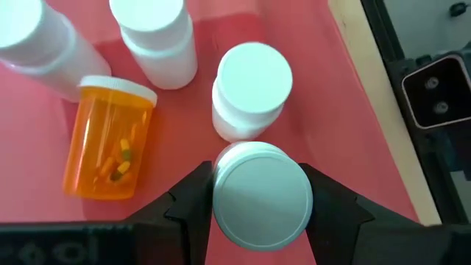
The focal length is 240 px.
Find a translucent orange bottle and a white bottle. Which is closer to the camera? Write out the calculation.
Translucent orange bottle: pixel (118, 101), depth ≈ 13.6 cm
White bottle: pixel (46, 51), depth ≈ 11.5 cm
Compare the depths: 11.5 < 13.6
Closer: white bottle
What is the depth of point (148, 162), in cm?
16.8
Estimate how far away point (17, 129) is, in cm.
16.6
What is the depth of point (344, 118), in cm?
18.8
